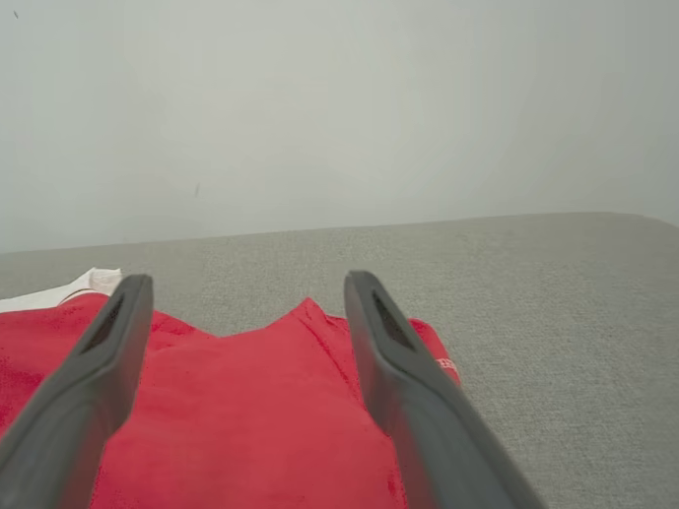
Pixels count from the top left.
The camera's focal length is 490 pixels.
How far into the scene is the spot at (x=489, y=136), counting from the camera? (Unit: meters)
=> 0.657 m
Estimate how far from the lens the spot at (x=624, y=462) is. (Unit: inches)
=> 9.7 in
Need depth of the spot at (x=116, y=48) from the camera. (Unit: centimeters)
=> 56.0 cm
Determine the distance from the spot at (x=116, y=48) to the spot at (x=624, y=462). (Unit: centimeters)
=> 62.5 cm
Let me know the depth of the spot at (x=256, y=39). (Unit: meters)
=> 0.575 m
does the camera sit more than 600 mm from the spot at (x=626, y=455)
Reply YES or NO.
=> NO
